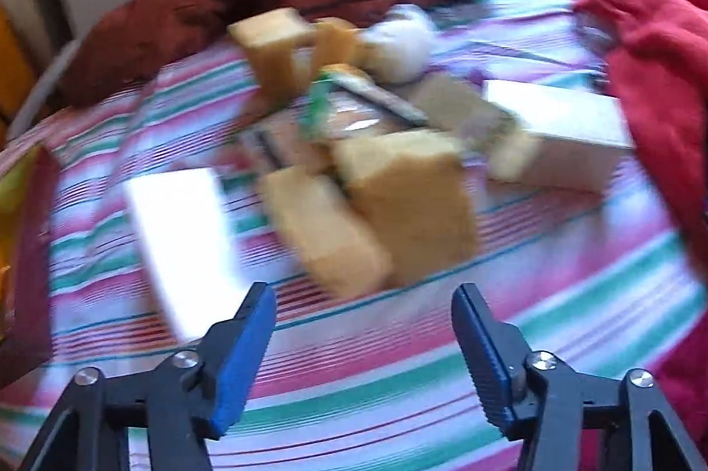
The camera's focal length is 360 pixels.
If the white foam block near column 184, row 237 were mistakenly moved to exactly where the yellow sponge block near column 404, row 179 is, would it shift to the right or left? Right.
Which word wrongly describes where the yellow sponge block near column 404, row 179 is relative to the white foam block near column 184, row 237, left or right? Left.
